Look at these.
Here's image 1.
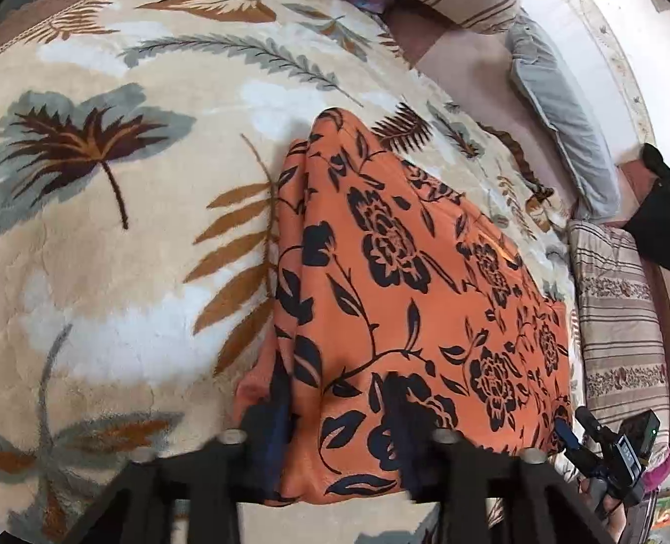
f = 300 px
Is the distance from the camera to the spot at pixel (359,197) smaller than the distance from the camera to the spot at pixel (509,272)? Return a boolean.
True
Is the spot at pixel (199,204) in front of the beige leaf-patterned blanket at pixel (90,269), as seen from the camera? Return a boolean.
False
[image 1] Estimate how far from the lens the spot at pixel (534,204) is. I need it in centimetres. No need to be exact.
Approx. 59cm.
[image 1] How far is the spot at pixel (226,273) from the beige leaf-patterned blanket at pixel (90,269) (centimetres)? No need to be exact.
Approx. 7cm.
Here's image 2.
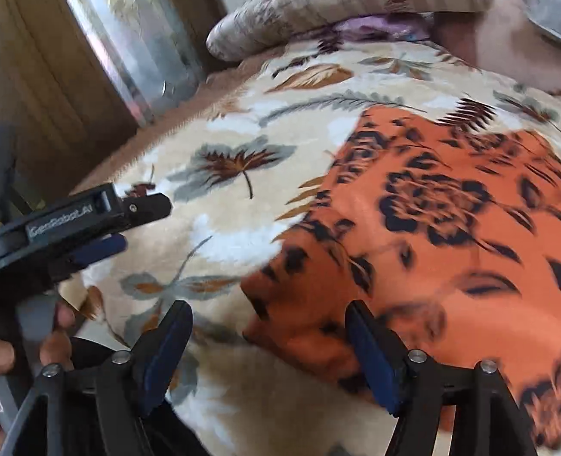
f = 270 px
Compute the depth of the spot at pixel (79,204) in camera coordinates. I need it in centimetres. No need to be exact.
Approx. 10cm.
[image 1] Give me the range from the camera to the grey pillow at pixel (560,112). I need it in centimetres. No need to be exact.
Approx. 44cm.
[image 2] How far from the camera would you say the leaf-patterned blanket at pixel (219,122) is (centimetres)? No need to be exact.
Approx. 41cm.
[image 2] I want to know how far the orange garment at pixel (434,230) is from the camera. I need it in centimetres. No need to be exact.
Approx. 14cm.
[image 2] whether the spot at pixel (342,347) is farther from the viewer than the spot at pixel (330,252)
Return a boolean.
False
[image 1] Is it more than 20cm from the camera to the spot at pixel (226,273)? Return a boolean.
False
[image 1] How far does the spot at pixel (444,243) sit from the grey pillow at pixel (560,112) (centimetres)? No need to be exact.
Approx. 54cm.
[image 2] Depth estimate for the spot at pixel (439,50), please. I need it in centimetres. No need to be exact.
Approx. 41cm.
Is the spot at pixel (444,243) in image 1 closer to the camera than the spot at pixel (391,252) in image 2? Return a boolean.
False
